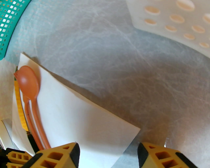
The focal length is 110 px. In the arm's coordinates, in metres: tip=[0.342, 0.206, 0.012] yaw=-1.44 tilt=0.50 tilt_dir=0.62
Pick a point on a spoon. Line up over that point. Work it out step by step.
Spoon: pixel (27, 81)
Going straight down, the gripper lands at: (110, 141)
Gap right in the image: about -0.098 m
Gap up in the image: about 0.059 m
Image right, in the arm's axes = (cos(yaw), sin(yaw)) = (cos(-1.44), sin(-1.44)) = (0.130, -0.991)
Image up, in the arm's axes = (-sin(yaw), cos(yaw)) = (0.991, 0.130)
Move = gap right * image right + gap up * image up = -0.098 * (0.130, -0.991) + 0.059 * (0.991, 0.130) = (0.046, 0.105) m
Goal = tip + move = (0.342, 0.206) + (0.046, 0.105) = (0.388, 0.311) m
Distance to move = sqrt(0.046^2 + 0.105^2) = 0.115 m
Lined up before the move (within 0.02 m)? 0.115 >= 0.02, so no
